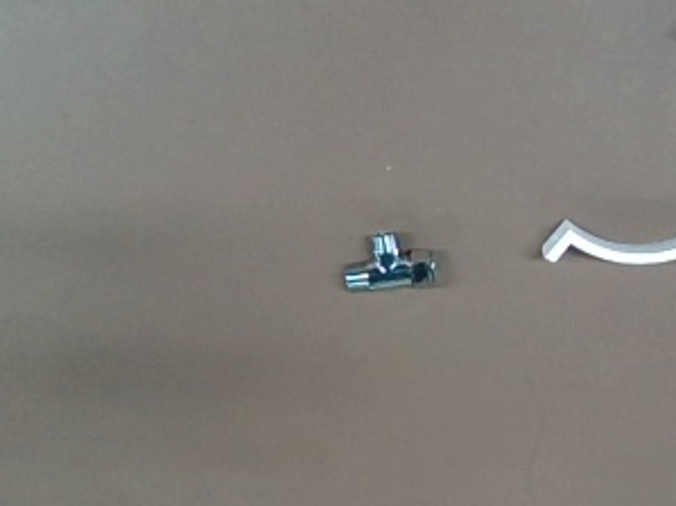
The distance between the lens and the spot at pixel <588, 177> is 56 cm.
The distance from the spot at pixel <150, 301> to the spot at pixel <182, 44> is 18 cm.
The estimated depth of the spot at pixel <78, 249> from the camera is 62 cm.
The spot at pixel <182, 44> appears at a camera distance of 58 cm.
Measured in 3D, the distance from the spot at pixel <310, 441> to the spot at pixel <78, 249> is 21 cm.
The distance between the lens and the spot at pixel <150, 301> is 62 cm.
